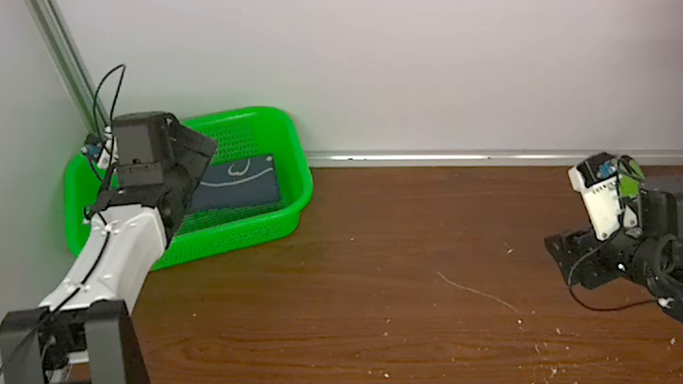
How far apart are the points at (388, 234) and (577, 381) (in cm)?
37.7
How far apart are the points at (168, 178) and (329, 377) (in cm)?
36.3
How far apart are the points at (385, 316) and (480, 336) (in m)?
0.146
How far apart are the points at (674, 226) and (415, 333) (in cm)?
45.4
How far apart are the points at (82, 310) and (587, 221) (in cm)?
52.1
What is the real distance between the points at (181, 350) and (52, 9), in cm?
54.4
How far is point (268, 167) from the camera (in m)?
1.160
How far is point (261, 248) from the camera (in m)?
1.100
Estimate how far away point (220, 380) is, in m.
0.968
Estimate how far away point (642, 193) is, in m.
0.675
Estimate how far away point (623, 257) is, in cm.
73.4
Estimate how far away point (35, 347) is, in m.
0.514
